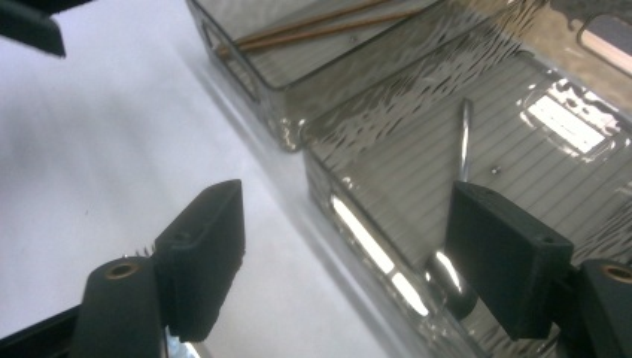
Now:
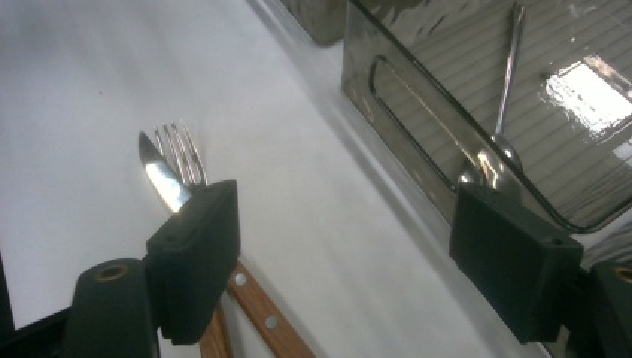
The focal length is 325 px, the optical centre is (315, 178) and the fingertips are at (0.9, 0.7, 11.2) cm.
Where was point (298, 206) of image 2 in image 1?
[273, 319]
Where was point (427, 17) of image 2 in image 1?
[385, 122]
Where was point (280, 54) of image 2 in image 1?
[253, 162]
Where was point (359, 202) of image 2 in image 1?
[330, 310]
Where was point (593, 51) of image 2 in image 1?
[536, 142]
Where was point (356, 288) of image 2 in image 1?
out of view
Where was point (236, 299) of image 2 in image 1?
out of view
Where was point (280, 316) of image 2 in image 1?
out of view
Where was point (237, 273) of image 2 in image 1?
out of view
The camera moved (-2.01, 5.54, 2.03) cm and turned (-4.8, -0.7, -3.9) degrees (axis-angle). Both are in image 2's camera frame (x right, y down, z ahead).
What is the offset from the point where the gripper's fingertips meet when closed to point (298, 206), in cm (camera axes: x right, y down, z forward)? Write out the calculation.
In image 1: (273, 319)
Lens distortion: small
Corrected for the turn = (273, 319) rotated by (4.8, 0.7, 3.9) degrees = (270, 285)
Parallax in y = 285 - 206 = 79 px
Pixels from centre = 285 - 178 = 107 px
Depth = (focal length * move down - pixels from centre * move ahead) / parallax = (325 * 5.54 - 107 * 2.03) / 79 = (1800.5 - 217.21) / 79 = 1583.29 / 79 = 20.0 cm
Right of the camera = (x - centre x) * depth / focal length = (298 - 315) * 20.0 / 325 = -1.0 cm
Down from the camera = (y - centre y) * depth / focal length = (206 - 178) * 20.0 / 325 = 1.7 cm
Offset = (right, down, depth) - fingertips = (-1.0, 1.7, 20.0) - (0.9, 0.7, 11.2) = (-1.9, 1.0, 8.8) cm
Would the fingertips close on that exact spot? no
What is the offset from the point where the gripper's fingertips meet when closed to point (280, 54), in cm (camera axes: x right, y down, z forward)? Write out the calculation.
In image 1: (253, 162)
Lens distortion: small
Corrected for the turn = (253, 162) rotated by (4.8, 0.7, 3.9) degrees = (259, 131)
Parallax in y = 131 - 54 = 77 px
Pixels from centre = 131 - 178 = -47 px
Depth = (focal length * move down - pixels from centre * move ahead) / parallax = (325 * 5.54 - (-47) * 2.03) / 77 = (1800.5 - (-95.41)) / 77 = 1895.91 / 77 = 24.6 cm
Right of the camera = (x - centre x) * depth / focal length = (280 - 315) * 24.6 / 325 = -2.6 cm
Down from the camera = (y - centre y) * depth / focal length = (54 - 178) * 24.6 / 325 = -9.4 cm
Offset = (right, down, depth) - fingertips = (-2.6, -9.4, 24.6) - (0.9, 0.7, 11.2) = (-3.5, -10.1, 13.4) cm
Would the fingertips close on that exact spot? no
